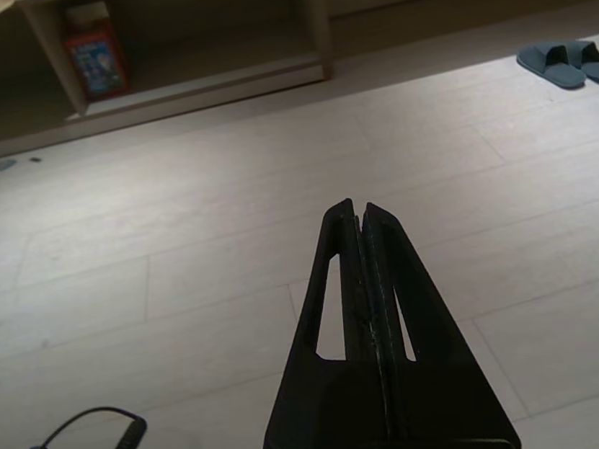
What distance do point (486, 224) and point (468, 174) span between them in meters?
0.182

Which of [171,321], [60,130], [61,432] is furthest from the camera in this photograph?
[60,130]

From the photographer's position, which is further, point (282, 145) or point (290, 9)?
point (290, 9)

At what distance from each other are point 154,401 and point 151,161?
30.57 inches

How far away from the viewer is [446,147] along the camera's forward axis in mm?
1234

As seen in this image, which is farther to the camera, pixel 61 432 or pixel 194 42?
pixel 194 42

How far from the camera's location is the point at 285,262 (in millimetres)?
1019

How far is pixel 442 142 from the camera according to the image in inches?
49.36

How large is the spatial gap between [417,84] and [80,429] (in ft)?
4.267

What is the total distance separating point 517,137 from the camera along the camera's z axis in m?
1.217

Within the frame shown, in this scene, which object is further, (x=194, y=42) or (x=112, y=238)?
(x=194, y=42)

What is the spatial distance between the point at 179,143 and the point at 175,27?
675mm

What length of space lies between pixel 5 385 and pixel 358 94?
1205 mm

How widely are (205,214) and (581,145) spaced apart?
97.0 centimetres

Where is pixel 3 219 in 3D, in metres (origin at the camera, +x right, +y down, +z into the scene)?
(-0.801, -0.013, 1.306)

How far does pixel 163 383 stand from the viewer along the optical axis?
0.852 metres

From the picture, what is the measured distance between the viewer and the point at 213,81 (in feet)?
5.124

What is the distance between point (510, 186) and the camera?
1.085 metres

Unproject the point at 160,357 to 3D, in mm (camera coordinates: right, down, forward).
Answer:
(-262, 251, 895)

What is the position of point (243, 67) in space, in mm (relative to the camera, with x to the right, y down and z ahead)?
(-186, -532, 1602)

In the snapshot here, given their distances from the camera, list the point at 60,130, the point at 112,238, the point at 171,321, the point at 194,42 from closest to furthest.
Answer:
the point at 171,321 < the point at 112,238 < the point at 60,130 < the point at 194,42

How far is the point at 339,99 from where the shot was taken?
150.1 centimetres

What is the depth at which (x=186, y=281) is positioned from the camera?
3.370ft
